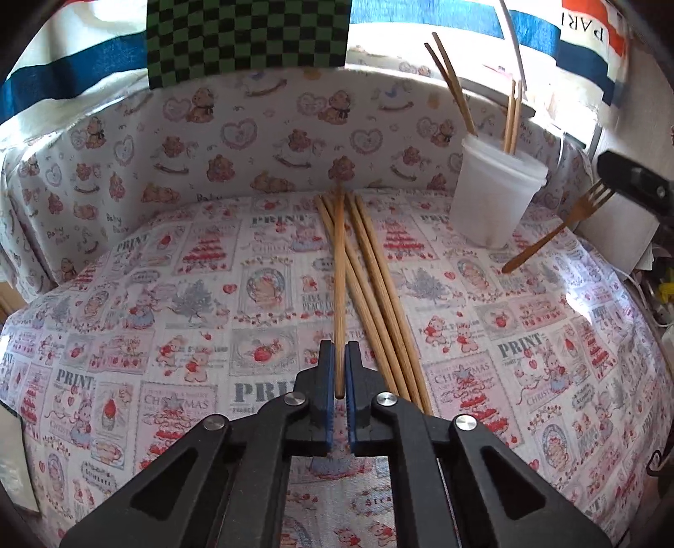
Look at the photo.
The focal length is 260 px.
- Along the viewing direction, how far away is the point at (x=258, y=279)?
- Somewhere near 186 millimeters.
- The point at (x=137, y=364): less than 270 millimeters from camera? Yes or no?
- Yes
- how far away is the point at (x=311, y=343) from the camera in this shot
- It's roughly 154 millimeters from the lens.
